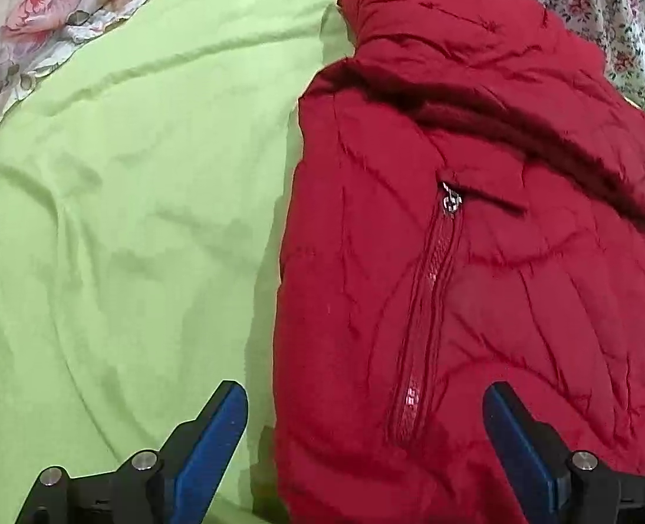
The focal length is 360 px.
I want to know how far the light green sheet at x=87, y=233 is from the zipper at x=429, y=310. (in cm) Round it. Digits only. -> 19
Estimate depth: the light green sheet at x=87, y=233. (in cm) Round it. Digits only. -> 17
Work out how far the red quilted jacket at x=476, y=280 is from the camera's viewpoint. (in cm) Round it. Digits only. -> 18
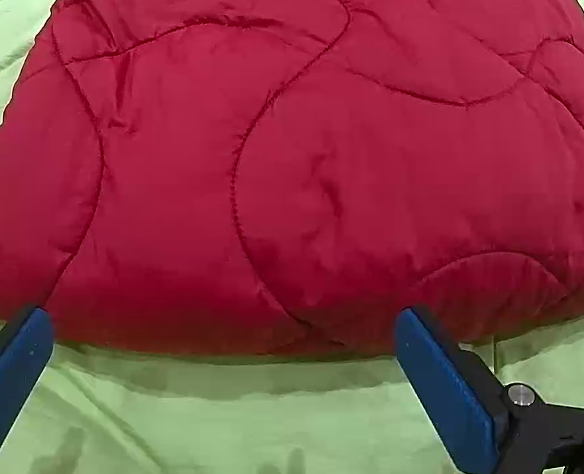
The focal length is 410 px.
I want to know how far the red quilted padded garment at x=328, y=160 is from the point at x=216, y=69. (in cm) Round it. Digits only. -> 7
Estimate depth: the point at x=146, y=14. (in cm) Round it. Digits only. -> 20
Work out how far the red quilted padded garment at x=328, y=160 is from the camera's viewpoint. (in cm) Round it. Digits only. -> 16
